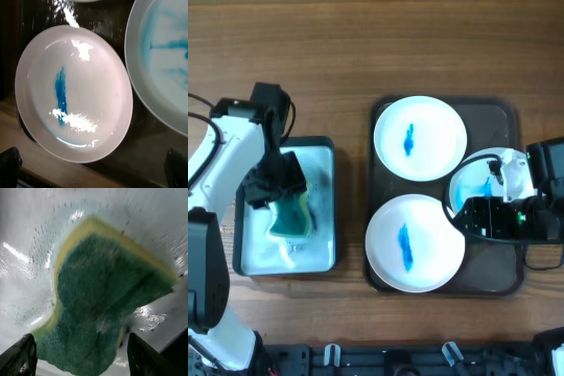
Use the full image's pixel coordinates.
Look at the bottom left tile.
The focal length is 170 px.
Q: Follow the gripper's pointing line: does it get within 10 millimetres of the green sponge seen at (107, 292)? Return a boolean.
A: False
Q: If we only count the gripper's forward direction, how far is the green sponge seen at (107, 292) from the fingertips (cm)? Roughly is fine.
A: Roughly 2 centimetres
